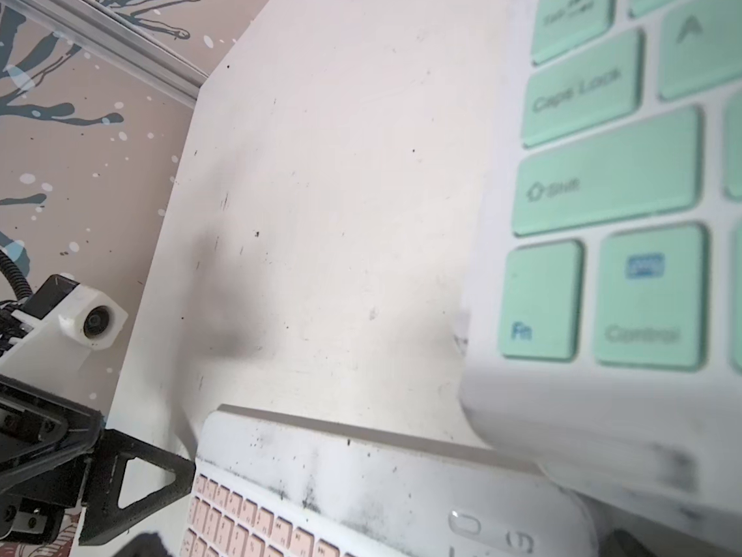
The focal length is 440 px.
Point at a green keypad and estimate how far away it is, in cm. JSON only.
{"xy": [649, 295], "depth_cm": 6.3}
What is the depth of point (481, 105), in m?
0.16
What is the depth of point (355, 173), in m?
0.22
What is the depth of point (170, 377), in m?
0.38
